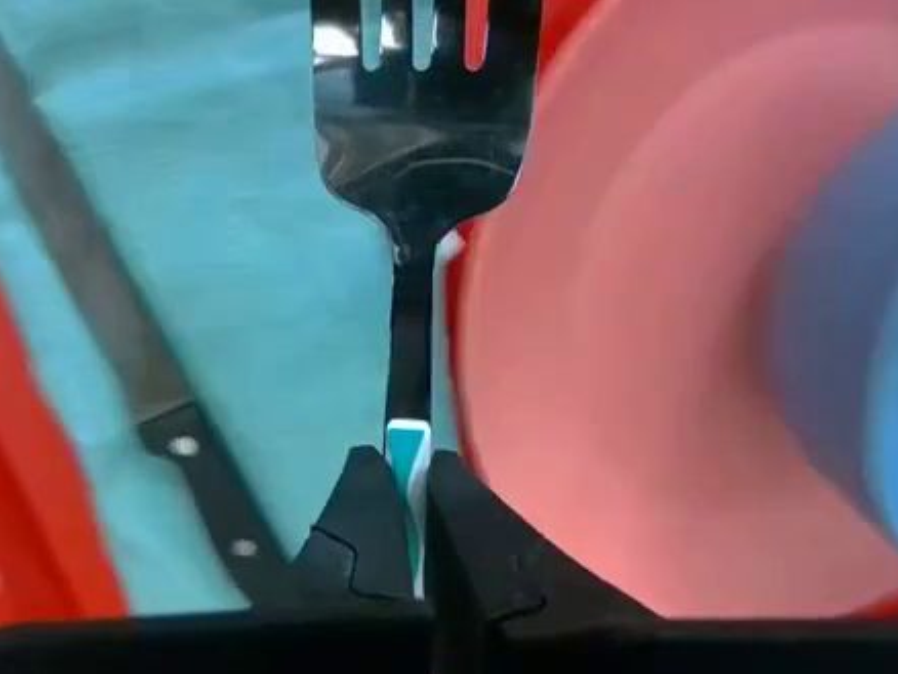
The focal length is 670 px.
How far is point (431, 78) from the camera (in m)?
0.099
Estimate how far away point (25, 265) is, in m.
0.192
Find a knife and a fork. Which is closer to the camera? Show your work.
Knife: pixel (175, 427), depth ≈ 21.5 cm
Fork: pixel (425, 128), depth ≈ 10.1 cm
Compare the depths: 10.1 < 21.5
Closer: fork
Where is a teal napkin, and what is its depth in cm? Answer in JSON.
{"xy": [169, 78], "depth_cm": 18.1}
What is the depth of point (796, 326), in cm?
20.4
